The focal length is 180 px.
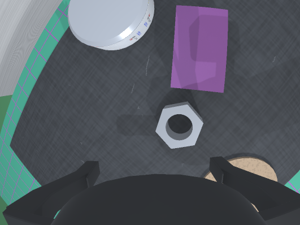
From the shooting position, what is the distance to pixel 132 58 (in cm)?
18.0

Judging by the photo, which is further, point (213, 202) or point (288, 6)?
point (288, 6)

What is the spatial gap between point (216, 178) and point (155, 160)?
3.84 inches

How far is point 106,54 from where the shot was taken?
18.5cm

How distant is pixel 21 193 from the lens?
10.92 inches

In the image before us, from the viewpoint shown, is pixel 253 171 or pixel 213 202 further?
pixel 253 171

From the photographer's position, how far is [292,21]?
135mm

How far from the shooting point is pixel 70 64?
196 mm

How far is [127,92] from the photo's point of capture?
0.188m

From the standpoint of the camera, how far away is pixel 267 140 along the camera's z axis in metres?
0.166

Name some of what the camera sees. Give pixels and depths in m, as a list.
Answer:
- block [200,49]: 0.137 m
- can [110,9]: 0.140 m
- nut [174,136]: 0.172 m

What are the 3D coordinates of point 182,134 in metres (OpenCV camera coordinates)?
(0.032, 0.022, 0.182)

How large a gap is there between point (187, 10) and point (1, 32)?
54.5 cm

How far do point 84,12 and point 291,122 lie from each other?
0.240 m

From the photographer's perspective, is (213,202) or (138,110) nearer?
(213,202)

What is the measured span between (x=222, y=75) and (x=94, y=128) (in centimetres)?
14.8

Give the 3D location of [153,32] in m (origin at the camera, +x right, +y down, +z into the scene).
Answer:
(0.003, -0.079, 0.170)

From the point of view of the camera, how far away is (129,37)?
15.2 cm
